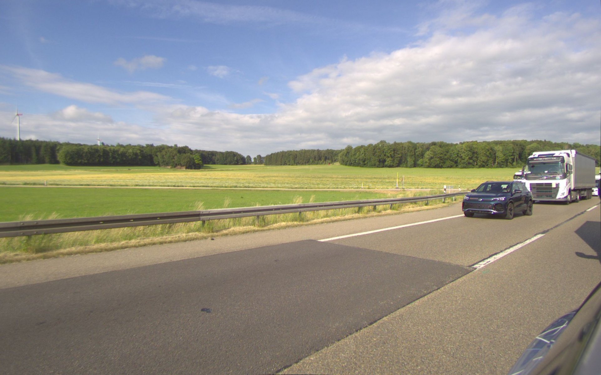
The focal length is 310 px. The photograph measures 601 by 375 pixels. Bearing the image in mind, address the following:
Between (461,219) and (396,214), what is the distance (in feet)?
10.1

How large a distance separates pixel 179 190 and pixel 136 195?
540 inches

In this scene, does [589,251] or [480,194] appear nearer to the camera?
[589,251]

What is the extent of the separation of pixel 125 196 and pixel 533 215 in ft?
171

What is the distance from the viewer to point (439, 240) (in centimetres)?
822

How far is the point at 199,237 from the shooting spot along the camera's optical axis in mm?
8721

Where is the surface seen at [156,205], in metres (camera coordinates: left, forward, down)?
(16.02, 35.52, 2.35)

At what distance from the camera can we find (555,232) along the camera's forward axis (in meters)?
9.35

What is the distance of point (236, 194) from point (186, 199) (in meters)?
13.1

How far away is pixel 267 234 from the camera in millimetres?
9215

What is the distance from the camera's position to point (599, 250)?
6.86 m

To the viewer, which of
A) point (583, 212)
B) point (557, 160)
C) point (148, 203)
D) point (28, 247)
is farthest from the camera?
point (148, 203)

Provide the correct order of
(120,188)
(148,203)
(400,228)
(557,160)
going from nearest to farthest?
1. (400,228)
2. (557,160)
3. (148,203)
4. (120,188)

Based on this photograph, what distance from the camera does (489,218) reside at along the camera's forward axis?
522 inches

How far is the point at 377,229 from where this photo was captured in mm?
10412

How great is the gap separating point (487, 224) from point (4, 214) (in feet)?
119

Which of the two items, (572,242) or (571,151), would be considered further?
(571,151)

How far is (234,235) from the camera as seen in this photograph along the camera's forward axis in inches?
367

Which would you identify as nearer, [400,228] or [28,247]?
[28,247]

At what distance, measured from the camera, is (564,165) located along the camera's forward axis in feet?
74.1

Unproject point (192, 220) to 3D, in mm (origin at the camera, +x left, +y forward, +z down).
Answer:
(3050, 9065, 1036)

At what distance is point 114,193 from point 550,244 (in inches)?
2515

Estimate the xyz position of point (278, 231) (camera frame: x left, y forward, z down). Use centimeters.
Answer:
(57, 986, 146)
